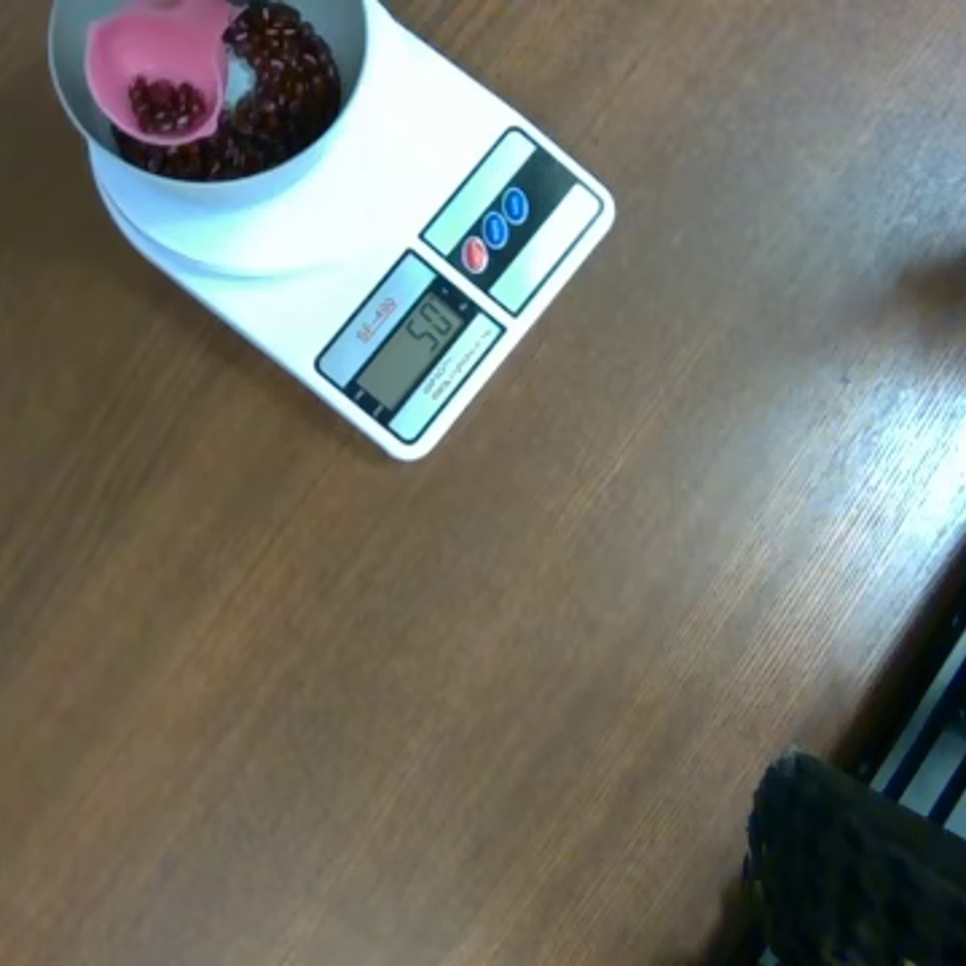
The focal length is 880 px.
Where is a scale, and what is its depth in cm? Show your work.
Location: (387, 272)
Edge pixels: (236, 331), (449, 65)
Size in the image = sqrt((449 - 236)^2 + (331 - 65)^2) = 341 px
Actual size ≈ 15.3 cm
Distance from the camera = focal length * actual size / size in the image = 880 * 15.3 / 341 = 39.5 cm
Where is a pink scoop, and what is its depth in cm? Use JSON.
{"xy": [140, 49], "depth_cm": 34.7}
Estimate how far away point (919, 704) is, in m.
0.36
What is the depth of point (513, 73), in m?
0.41
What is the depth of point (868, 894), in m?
0.08
